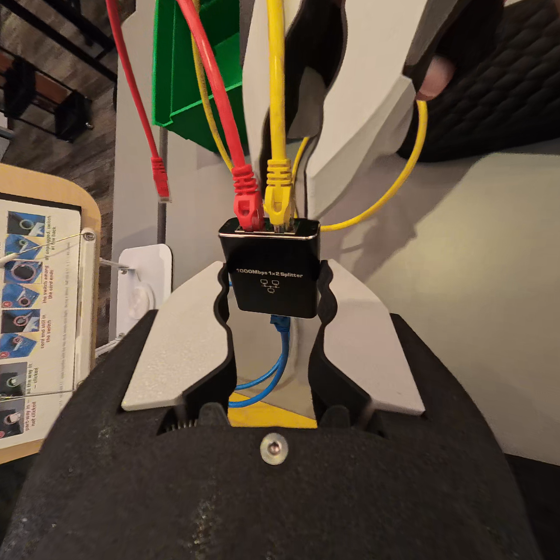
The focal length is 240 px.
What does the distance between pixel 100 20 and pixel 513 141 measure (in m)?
3.166

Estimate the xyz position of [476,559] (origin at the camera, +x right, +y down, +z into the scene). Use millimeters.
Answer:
(30, 43, 38)

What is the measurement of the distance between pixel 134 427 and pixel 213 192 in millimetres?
399

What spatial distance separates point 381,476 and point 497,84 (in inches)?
13.11

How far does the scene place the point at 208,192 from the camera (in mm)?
407

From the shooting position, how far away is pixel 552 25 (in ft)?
0.682

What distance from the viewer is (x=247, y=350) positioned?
0.359 metres

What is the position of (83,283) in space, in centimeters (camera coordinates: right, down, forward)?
(-25.2, 0.5, 30.5)

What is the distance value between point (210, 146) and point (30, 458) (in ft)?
12.347

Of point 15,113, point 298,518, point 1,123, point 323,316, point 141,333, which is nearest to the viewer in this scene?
point 298,518

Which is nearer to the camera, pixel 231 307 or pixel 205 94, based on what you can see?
pixel 205 94

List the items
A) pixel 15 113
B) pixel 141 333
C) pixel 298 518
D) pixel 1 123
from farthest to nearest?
1. pixel 1 123
2. pixel 15 113
3. pixel 141 333
4. pixel 298 518

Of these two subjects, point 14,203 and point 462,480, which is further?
point 14,203

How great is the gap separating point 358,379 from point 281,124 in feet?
0.324

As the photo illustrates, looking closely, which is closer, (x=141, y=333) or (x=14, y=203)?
(x=141, y=333)

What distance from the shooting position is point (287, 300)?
0.144 meters

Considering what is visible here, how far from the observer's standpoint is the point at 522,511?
46 mm

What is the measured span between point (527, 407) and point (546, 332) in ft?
0.226

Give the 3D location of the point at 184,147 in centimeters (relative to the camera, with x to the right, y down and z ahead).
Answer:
(-17.6, -24.2, 43.8)

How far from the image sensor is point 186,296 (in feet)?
0.319

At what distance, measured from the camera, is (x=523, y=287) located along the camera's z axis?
22.4 centimetres

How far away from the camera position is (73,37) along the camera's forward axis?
2.189m

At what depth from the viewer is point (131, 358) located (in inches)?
2.81
